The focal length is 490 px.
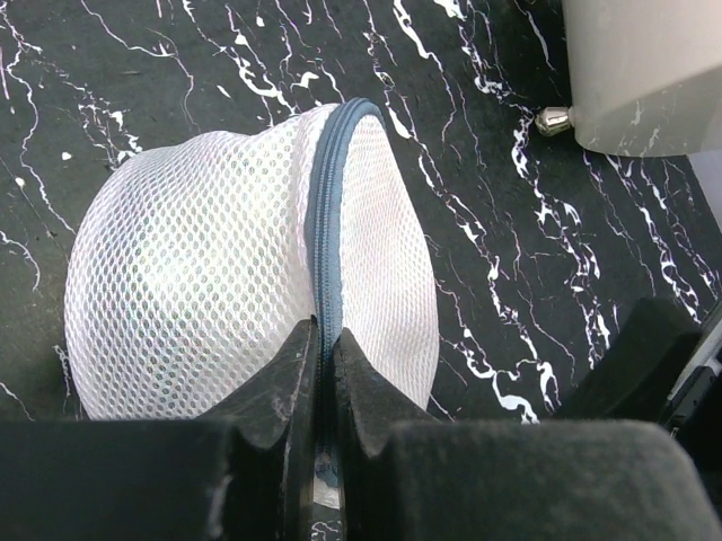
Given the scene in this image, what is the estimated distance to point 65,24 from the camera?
262mm

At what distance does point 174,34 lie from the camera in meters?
0.29

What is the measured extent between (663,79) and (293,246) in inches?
11.69

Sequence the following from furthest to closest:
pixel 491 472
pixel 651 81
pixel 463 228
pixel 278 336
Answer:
1. pixel 463 228
2. pixel 651 81
3. pixel 278 336
4. pixel 491 472

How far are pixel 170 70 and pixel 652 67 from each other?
306 millimetres

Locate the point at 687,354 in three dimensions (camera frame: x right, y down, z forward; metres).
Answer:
(0.110, 0.028, 0.169)

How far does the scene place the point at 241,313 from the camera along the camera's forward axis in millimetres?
147

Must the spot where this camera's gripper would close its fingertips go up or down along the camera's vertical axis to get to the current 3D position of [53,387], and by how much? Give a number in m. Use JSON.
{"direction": "down", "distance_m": 0.040}

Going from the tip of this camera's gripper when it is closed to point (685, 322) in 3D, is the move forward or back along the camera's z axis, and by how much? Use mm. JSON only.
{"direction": "forward", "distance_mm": 20}

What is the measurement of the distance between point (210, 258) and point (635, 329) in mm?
149

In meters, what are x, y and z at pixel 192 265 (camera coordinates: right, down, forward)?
(-0.052, -0.002, 0.149)

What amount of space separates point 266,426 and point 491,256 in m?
0.35

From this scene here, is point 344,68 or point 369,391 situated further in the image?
point 344,68

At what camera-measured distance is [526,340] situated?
41.1 centimetres

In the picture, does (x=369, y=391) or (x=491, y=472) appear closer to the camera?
(x=491, y=472)

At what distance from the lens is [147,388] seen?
0.505 ft

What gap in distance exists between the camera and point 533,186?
17.14 inches

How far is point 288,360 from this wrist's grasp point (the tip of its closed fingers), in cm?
4.1

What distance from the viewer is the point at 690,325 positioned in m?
0.17

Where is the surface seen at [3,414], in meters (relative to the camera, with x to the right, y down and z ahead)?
(-0.176, 0.071, 0.228)

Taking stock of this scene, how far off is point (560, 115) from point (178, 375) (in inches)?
15.44

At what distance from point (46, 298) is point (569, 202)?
42.1 cm

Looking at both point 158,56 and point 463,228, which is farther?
point 463,228

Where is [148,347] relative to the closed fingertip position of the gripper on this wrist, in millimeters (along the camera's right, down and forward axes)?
(-56, 4, 2)

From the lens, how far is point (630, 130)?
401 mm

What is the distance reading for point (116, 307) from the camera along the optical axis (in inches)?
5.89

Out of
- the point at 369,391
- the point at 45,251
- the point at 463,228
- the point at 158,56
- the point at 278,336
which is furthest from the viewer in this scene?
the point at 463,228
